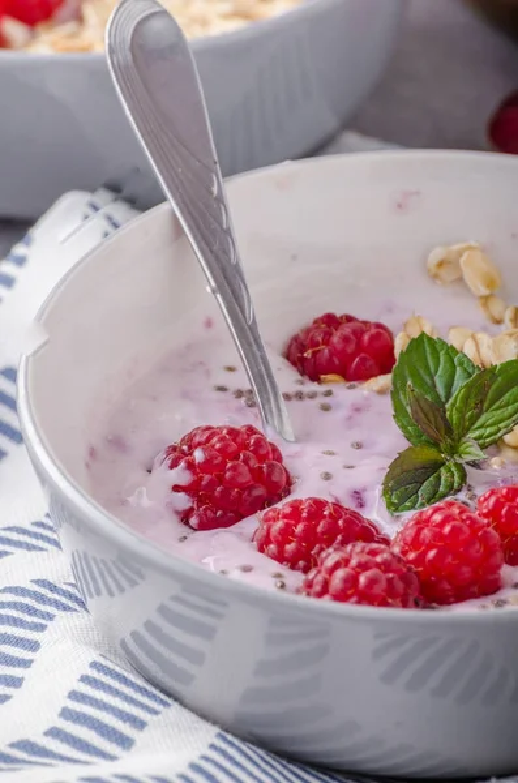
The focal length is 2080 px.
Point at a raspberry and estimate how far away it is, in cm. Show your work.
Pixel: (226, 474)
Edge pixels: (155, 466), (289, 475)
Size in the image = √((289 - 155)² + (475 - 466)²) = 134 px
True size ≈ 2.2 cm
Distance = focal length · true size / size in the image = 2080 · 2.2 / 134 = 34.1 cm
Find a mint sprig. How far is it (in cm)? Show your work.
Pixel: (427, 380)
Edge pixels: (401, 429), (445, 342)
Size in the image = √((445 - 401)² + (429 - 342)²) = 97 px
True size ≈ 1.7 cm
Distance = focal length · true size / size in the image = 2080 · 1.7 / 97 = 36.5 cm
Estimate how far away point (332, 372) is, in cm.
38.3
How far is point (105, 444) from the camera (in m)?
0.36
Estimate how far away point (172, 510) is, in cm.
34.6
